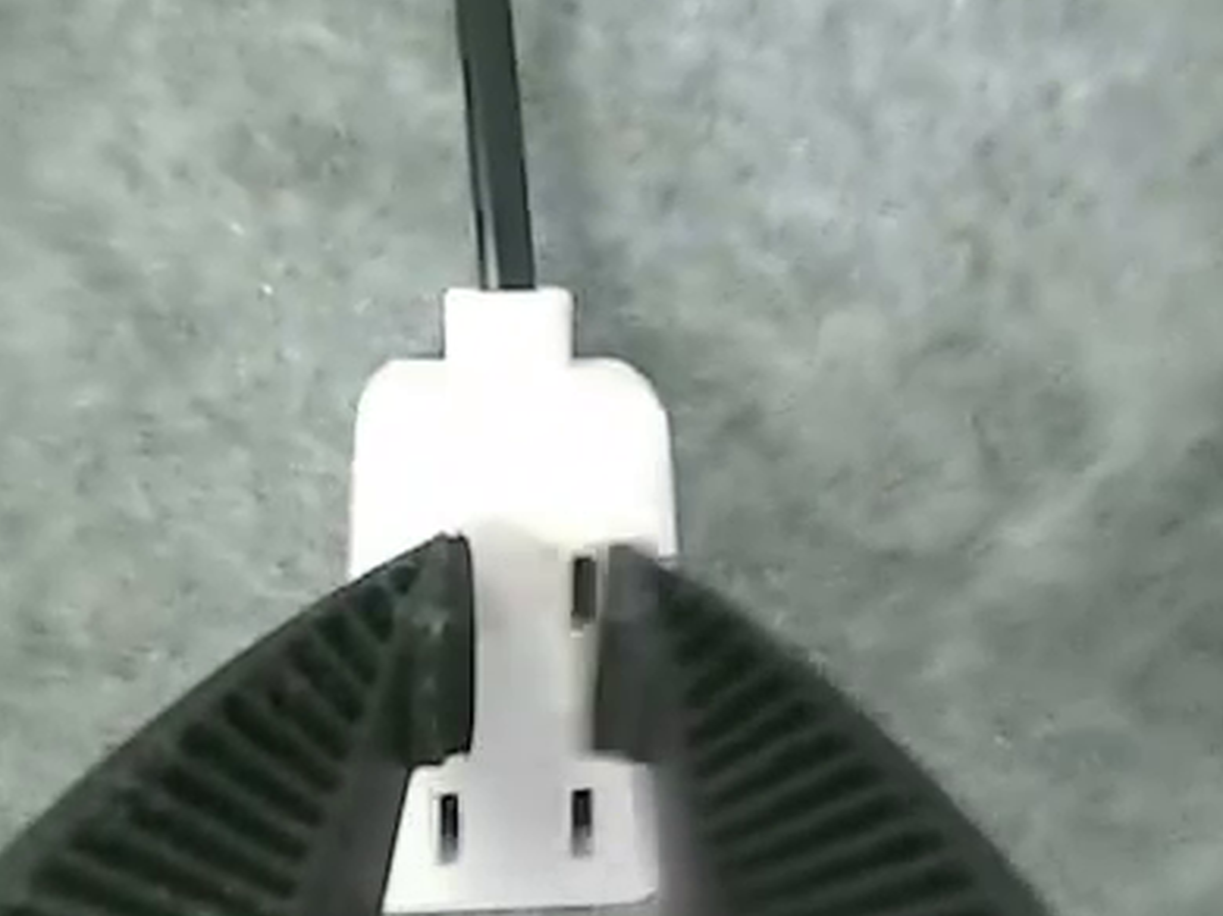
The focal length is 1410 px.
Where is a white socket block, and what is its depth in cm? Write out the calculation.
Pixel: (512, 447)
Endpoints: (511, 293), (511, 908)
Size in pixels = 908 - 293 = 615 px
Actual size ~ 5.8 cm
Depth = focal length * actual size / size in pixels = 1410 * 5.8 / 615 = 13.3 cm
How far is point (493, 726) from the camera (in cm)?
13.3
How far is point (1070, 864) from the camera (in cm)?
15.6
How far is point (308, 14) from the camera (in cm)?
14.2
